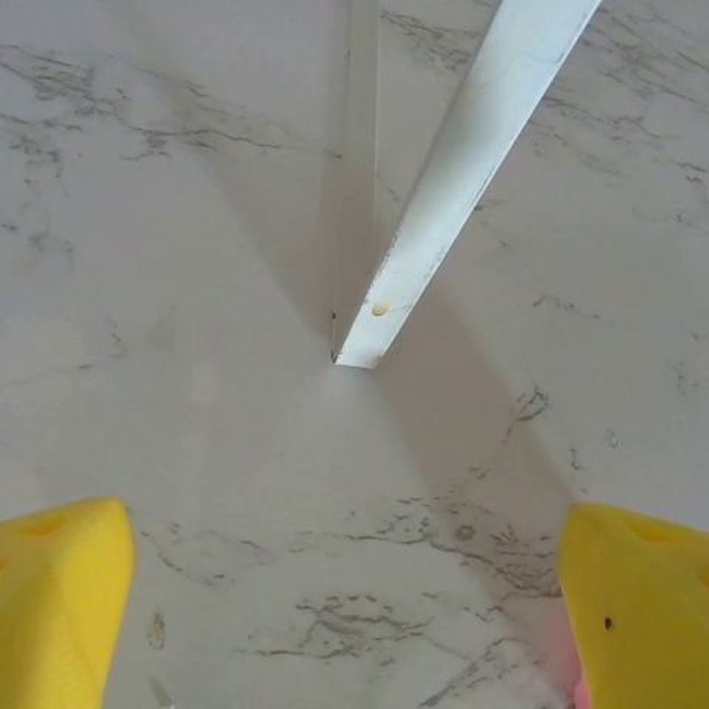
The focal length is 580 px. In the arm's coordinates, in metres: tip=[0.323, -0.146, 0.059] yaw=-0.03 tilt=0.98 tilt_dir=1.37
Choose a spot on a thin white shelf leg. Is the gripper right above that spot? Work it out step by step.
Thin white shelf leg: at (463, 161)
Where the gripper would land: (295, 560)
Error right in the picture ≈ 0.010 m
Error up in the picture ≈ 0.052 m
Picture right, in the arm's axes = (cos(yaw), sin(yaw)) = (cos(-0.03), sin(-0.03)) = (1.000, -0.030)
Picture up, in the arm's axes = (-sin(yaw), cos(yaw)) = (0.030, 1.000)
Move = error right × picture right + error up × picture up = 0.010 × (1.000, -0.030) + 0.052 × (0.030, 1.000) = (0.012, 0.052) m
New position = tip + move = (0.323, -0.146) + (0.012, 0.052) = (0.335, -0.094) m
Distance to move = √(0.012² + 0.052²) = 0.053 m
Lined up (within 0.02 m)? 0.053 ≥ 0.02, so no
